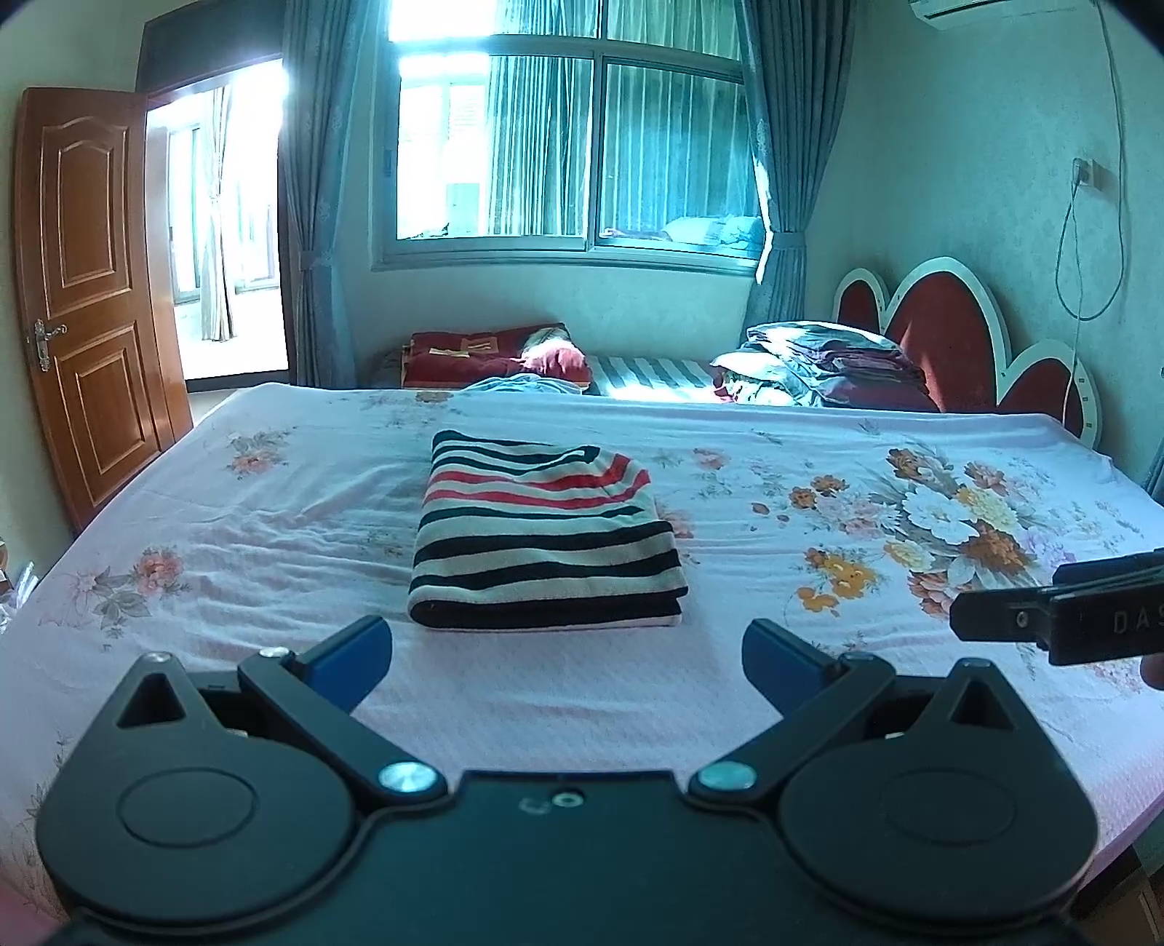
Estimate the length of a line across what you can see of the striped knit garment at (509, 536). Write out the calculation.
Physical size ≈ 22.2 cm
Edges: (419, 527), (676, 554)
Size in the image = √((676 − 419)² + (554 − 527)²) = 258 px
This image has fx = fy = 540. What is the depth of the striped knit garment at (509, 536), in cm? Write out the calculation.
Depth = focal length × physical size ÷ size in the image = 540 × 22.2 ÷ 258 = 46.5 cm
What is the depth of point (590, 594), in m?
0.419
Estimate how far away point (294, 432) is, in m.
0.690
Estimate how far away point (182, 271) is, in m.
3.164
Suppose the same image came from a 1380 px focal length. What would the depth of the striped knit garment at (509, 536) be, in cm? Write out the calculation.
Depth = focal length × physical size ÷ size in the image = 1380 × 22.2 ÷ 258 = 118.7 cm
